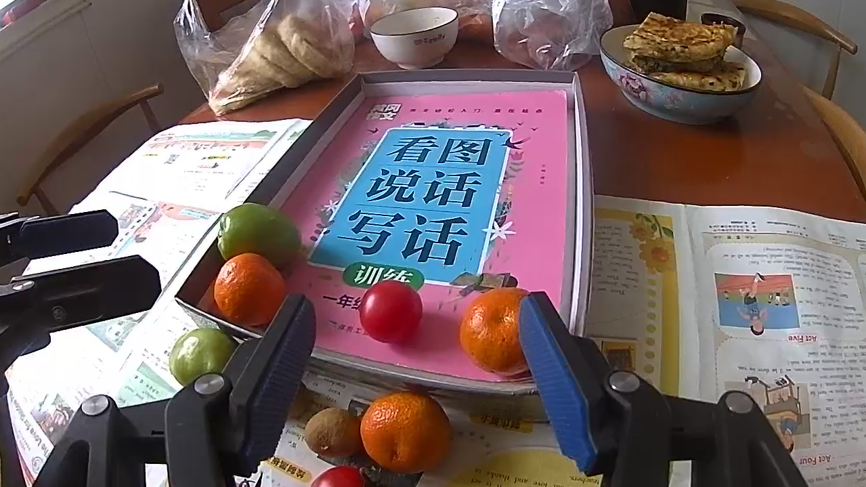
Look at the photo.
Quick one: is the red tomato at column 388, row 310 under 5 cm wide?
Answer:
yes
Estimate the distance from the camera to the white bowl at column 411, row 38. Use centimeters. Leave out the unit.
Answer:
46.2
